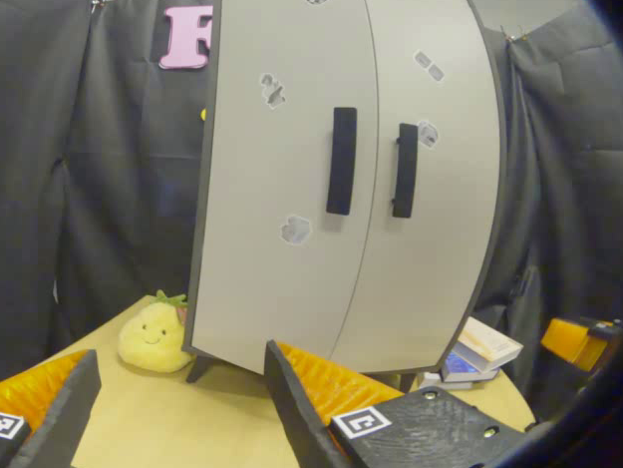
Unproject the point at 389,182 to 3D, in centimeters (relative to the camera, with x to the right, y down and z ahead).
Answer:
(12.8, -8.6, 49.5)

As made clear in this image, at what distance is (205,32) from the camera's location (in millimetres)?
880

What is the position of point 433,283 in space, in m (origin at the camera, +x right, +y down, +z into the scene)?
(0.223, 0.100, 0.531)

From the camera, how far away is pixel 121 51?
84.3 cm

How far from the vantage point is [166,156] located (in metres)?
0.952

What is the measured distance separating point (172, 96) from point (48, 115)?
455mm

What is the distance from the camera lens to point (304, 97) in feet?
1.516

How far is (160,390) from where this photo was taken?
0.605 metres

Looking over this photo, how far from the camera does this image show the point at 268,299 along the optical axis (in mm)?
542

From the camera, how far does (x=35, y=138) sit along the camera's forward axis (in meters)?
0.683

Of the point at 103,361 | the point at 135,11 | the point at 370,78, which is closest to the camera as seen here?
the point at 370,78

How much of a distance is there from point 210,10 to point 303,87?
2.719ft

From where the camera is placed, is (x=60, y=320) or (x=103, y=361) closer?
(x=103, y=361)

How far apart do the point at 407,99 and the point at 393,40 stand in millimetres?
120

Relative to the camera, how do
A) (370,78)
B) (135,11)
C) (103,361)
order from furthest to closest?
(135,11) > (103,361) > (370,78)

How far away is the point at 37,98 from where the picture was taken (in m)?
0.645

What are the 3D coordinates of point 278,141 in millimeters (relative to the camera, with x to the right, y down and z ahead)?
(-46, -163, 480)

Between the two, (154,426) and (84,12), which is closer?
(154,426)

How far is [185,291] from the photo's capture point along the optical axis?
108.1cm

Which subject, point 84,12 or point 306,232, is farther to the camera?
point 84,12

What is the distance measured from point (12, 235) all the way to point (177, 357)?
684mm

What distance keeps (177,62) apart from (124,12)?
391mm

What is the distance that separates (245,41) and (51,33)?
86.9cm
